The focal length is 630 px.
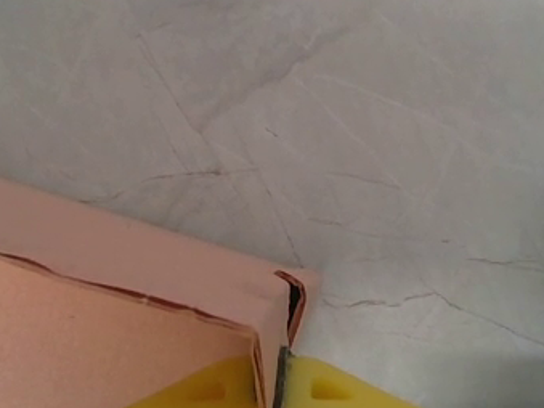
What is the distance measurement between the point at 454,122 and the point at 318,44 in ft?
0.179

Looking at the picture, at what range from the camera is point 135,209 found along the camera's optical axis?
0.715 ft

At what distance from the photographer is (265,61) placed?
221mm

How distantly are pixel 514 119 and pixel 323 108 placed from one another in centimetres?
6.5

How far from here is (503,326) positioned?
208mm

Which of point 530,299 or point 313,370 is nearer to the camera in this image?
point 313,370

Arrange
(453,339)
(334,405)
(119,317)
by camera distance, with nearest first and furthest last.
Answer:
(334,405)
(119,317)
(453,339)

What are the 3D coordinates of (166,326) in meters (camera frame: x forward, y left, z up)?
(0.105, 0.017, -0.020)

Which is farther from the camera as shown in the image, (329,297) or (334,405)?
(329,297)

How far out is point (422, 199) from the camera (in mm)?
214

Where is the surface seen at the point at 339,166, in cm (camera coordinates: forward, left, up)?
(21.6, -2.3, 1.3)

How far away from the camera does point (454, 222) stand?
8.36 inches

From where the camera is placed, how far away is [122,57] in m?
0.224

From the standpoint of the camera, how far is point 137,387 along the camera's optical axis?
0.109m

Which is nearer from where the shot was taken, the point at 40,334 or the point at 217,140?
the point at 40,334

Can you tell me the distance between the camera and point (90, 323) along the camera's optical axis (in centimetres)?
11.0

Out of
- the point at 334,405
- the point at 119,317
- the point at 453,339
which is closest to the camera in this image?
the point at 334,405

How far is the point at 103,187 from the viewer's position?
21.9 cm

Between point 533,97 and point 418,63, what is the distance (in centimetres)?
4.1

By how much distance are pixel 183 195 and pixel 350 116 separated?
64mm

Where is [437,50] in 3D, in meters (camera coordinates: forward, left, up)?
(0.219, -0.058, 0.054)

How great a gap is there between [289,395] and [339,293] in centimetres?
13.5

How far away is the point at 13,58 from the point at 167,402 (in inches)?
7.33
